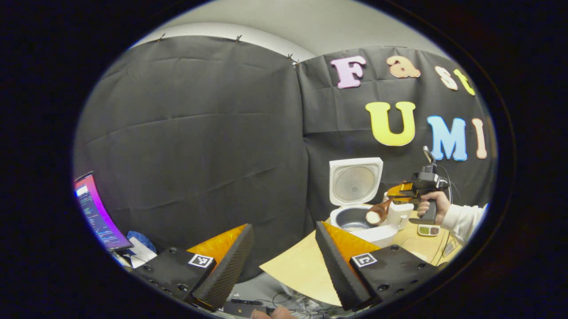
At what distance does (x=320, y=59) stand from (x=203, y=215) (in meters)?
1.626

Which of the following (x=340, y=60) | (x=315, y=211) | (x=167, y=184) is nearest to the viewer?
(x=167, y=184)

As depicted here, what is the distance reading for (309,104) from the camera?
1127 millimetres

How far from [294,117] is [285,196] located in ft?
2.340

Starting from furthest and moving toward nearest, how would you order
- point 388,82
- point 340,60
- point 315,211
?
point 315,211 > point 340,60 > point 388,82

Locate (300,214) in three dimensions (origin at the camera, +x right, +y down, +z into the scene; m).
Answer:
(0.141, 0.535, 1.175)

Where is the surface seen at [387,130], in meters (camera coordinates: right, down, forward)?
(0.685, -0.231, 0.748)

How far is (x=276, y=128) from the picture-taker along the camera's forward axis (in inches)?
38.26

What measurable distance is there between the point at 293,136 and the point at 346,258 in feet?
3.506

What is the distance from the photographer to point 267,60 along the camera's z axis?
0.871 m

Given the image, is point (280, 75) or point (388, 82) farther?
point (280, 75)

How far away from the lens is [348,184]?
0.626m

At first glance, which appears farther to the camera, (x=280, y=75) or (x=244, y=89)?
(x=280, y=75)

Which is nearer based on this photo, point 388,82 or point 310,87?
point 388,82

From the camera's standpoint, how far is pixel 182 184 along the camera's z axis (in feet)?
1.772

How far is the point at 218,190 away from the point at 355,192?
2.325 ft

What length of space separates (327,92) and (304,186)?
93.1cm

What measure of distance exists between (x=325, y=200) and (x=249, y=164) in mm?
775

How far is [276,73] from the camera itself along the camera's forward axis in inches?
37.24

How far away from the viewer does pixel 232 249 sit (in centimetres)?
8.8

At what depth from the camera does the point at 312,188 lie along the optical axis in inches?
49.04

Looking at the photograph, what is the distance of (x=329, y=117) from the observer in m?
1.029

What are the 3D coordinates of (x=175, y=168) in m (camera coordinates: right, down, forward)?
(-0.507, 0.038, 0.518)
